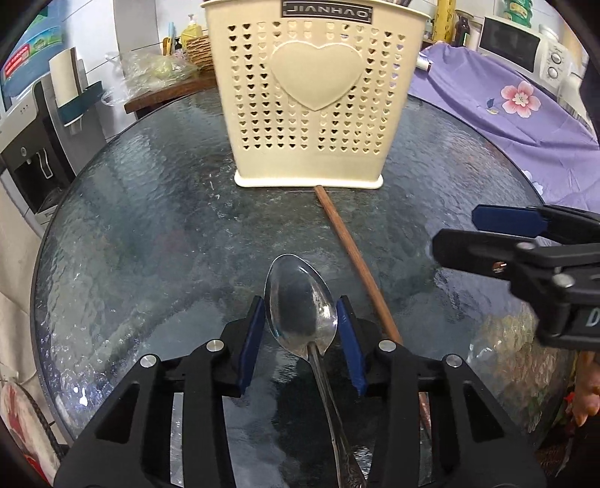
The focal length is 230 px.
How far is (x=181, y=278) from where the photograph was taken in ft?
0.465

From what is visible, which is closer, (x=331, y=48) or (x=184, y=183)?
(x=331, y=48)

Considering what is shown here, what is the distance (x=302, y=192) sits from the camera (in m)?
0.192

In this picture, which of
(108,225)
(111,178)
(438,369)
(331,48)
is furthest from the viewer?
(111,178)

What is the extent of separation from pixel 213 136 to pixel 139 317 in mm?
235

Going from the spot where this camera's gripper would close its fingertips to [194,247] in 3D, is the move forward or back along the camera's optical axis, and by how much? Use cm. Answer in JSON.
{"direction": "forward", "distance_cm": 2.7}

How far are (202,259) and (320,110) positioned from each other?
13.1 centimetres

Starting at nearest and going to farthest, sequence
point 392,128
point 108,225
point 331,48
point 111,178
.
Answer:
point 331,48 → point 392,128 → point 108,225 → point 111,178

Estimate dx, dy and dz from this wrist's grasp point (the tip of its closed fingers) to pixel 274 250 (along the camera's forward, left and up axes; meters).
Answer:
(0.026, 0.017, 0.029)

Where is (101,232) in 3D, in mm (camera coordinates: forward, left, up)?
(164, 194, 9)

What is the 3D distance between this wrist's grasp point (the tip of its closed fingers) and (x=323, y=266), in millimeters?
31

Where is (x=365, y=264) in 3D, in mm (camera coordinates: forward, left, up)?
(151, -44, -15)

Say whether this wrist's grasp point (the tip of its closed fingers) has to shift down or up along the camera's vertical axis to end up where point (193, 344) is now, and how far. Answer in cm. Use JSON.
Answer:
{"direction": "down", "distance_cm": 2.5}

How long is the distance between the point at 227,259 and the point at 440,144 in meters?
0.324

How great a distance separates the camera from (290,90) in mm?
126

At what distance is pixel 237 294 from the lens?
0.448 feet

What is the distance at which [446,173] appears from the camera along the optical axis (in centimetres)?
22.5

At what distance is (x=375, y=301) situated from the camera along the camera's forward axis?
0.424 feet

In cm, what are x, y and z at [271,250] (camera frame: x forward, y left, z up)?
(15.7, 1.9, -0.5)

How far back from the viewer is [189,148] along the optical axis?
0.245 m

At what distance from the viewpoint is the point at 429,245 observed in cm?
16.1

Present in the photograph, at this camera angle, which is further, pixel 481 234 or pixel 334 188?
pixel 334 188

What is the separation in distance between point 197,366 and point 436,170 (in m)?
0.284

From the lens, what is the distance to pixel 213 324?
124mm

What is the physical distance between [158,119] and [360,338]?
0.459m

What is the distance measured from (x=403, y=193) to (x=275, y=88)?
144mm

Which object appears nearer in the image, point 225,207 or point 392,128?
point 392,128
